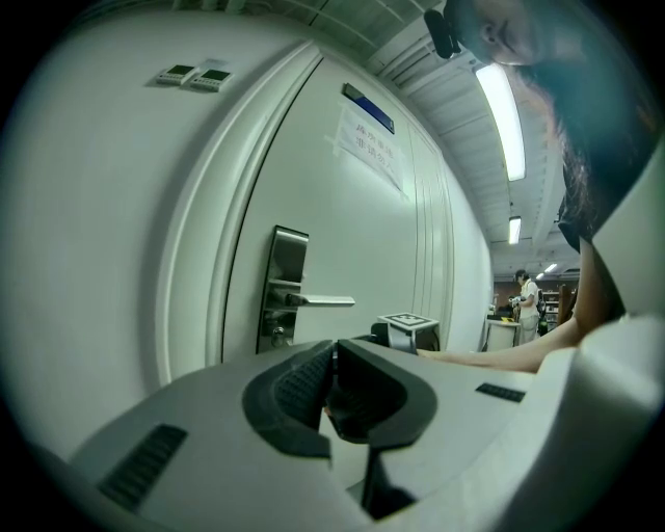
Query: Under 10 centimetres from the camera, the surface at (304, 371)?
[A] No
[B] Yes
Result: [B]
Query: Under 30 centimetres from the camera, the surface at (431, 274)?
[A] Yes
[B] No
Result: [B]
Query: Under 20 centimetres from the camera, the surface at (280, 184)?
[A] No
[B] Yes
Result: [A]
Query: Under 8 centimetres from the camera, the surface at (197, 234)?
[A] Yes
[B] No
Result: [B]
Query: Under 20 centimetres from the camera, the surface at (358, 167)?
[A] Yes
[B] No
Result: [B]
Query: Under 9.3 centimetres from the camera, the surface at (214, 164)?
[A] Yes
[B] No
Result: [B]
